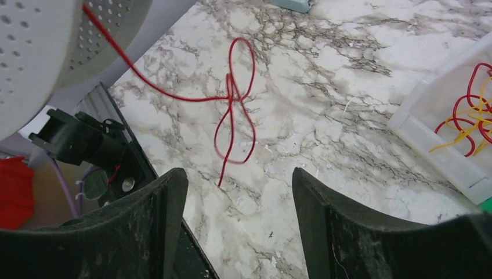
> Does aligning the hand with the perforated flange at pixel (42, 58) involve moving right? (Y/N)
N.
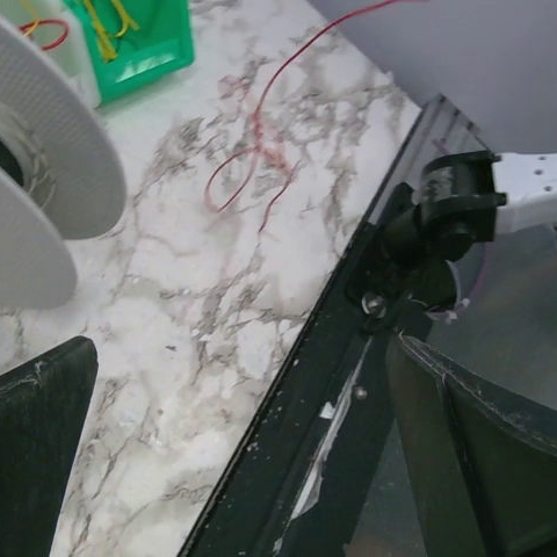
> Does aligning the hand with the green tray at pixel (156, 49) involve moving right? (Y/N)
N.
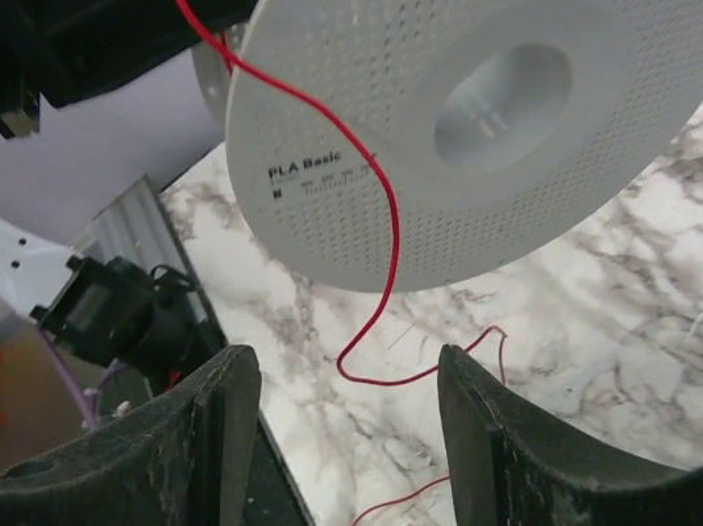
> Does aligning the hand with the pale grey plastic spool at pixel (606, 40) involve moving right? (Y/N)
Y.
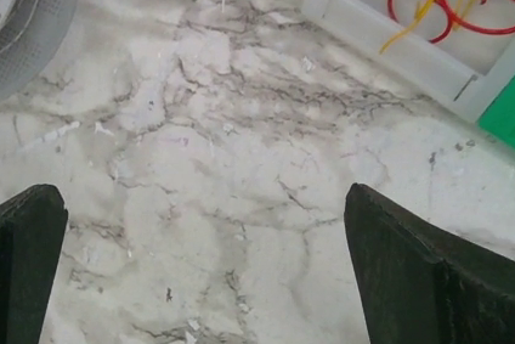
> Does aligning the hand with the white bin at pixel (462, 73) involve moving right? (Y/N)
Y.
